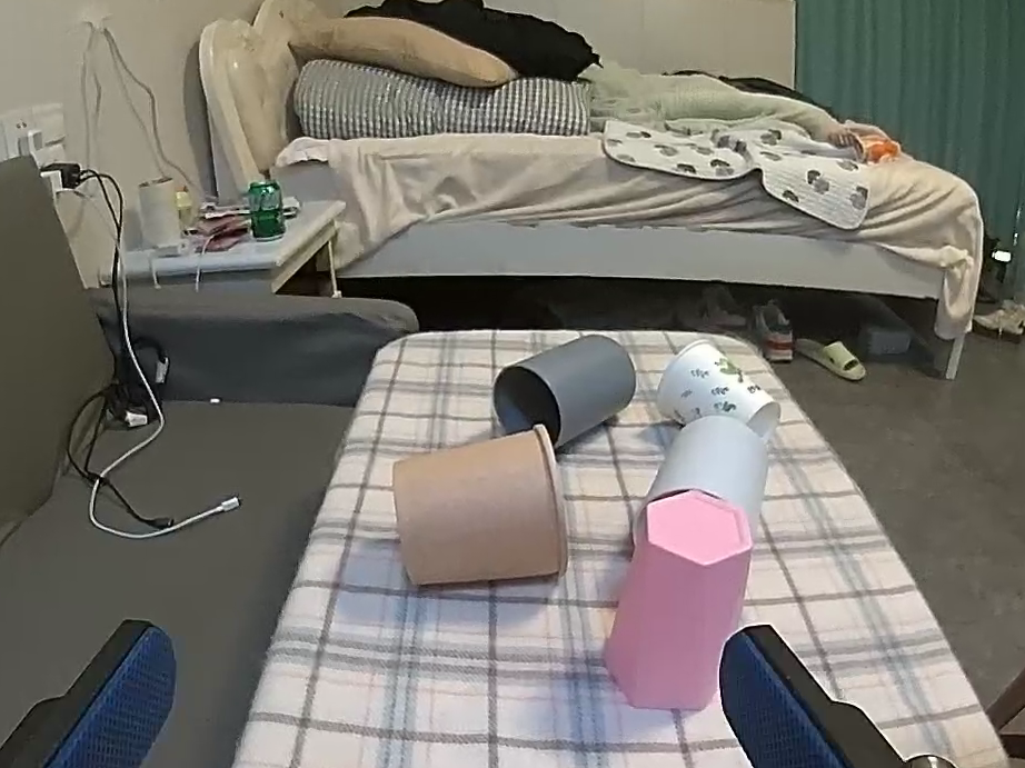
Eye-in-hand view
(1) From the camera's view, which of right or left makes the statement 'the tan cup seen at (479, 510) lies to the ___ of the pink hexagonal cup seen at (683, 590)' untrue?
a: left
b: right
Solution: b
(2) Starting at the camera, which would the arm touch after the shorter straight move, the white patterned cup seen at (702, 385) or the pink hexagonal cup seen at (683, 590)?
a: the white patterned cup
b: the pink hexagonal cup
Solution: b
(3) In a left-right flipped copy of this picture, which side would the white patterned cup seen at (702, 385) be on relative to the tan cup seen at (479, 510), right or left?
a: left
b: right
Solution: a
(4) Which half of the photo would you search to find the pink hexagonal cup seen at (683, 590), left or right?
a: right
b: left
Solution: a
